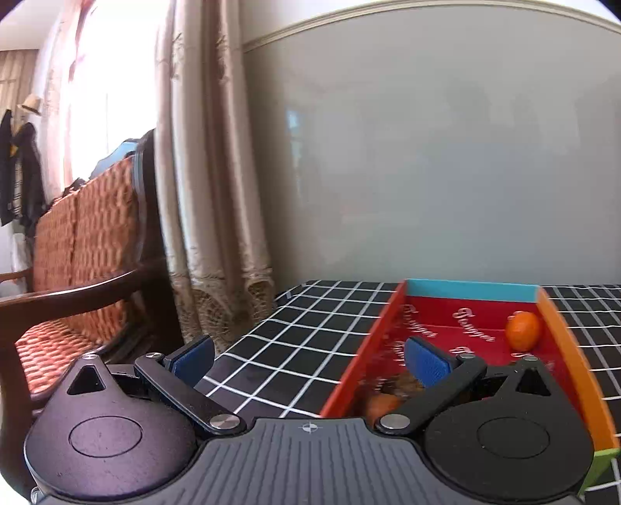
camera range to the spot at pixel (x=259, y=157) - 57.6 cm
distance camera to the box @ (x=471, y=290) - 28.7 cm
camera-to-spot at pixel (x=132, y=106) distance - 84.6 cm
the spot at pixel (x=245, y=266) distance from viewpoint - 55.7 cm
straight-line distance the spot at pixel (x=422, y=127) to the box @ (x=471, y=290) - 30.0 cm
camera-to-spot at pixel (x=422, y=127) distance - 42.7 cm
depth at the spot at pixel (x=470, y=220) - 43.5 cm
